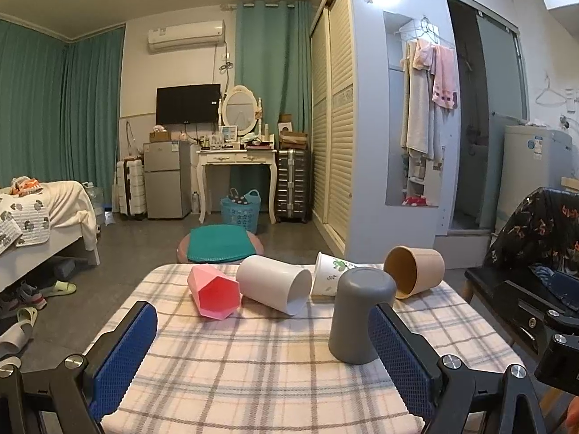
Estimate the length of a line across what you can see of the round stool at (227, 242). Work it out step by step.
Physical size: about 24.5 cm
Opposite edges: (179, 246), (259, 240)
Size in pixels = sqrt((259 - 179)^2 + (246 - 240)^2) = 80 px
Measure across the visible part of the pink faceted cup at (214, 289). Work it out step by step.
Physical size: about 6.7 cm
Opposite edges: (192, 297), (237, 281)
Size in pixels = sqrt((237 - 192)^2 + (297 - 281)^2) = 48 px
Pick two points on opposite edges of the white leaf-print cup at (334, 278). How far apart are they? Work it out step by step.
Physical size: about 6.2 cm
Opposite edges: (329, 296), (341, 259)
Size in pixels = sqrt((341 - 329)^2 + (296 - 259)^2) = 39 px
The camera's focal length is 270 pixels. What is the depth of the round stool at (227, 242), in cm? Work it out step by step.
Depth = focal length * physical size / size in pixels = 270 * 24.5 / 80 = 82.7 cm
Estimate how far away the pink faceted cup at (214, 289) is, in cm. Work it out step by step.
Depth = focal length * physical size / size in pixels = 270 * 6.7 / 48 = 37.7 cm
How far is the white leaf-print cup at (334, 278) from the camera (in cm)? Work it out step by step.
Depth = focal length * physical size / size in pixels = 270 * 6.2 / 39 = 42.9 cm
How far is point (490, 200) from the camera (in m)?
1.464
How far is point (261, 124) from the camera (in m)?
2.750
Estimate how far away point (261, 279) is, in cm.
39.4
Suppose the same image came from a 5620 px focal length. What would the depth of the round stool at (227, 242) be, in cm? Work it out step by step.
Depth = focal length * physical size / size in pixels = 5620 * 24.5 / 80 = 1721.1 cm
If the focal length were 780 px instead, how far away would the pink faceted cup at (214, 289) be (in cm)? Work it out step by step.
Depth = focal length * physical size / size in pixels = 780 * 6.7 / 48 = 108.9 cm
